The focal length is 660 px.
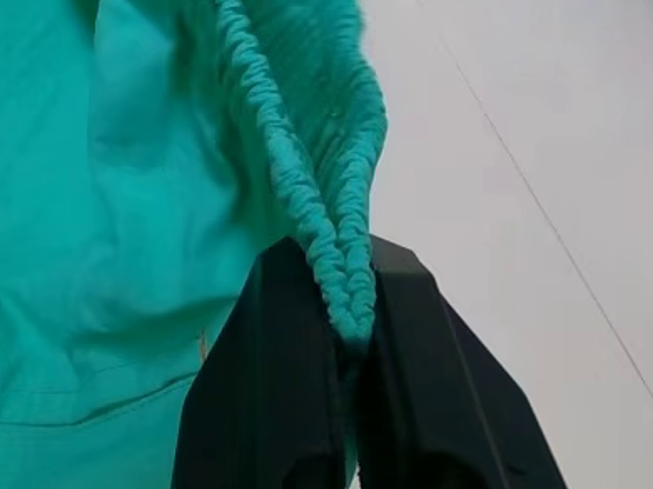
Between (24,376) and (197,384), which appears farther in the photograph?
(24,376)

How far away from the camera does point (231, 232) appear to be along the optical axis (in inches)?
5.26

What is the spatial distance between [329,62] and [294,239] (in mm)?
30

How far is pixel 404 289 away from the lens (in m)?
0.07

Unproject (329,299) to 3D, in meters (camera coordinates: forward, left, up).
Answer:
(0.072, 0.000, -0.006)

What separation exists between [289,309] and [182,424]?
0.052 feet

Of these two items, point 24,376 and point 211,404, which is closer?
point 211,404

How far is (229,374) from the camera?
0.217ft

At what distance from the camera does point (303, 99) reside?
0.309 ft

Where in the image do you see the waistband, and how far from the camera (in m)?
[251, 44], 0.091 m

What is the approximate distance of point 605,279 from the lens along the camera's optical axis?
30.7 centimetres

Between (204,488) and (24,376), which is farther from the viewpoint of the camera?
(24,376)

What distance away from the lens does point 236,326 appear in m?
0.07

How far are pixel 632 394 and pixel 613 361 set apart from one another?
15 mm

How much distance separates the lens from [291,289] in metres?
0.07

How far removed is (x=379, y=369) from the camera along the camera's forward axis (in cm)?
6.8

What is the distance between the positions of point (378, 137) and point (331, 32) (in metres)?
0.02

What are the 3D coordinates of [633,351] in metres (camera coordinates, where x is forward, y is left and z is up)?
(0.301, -0.133, -0.046)
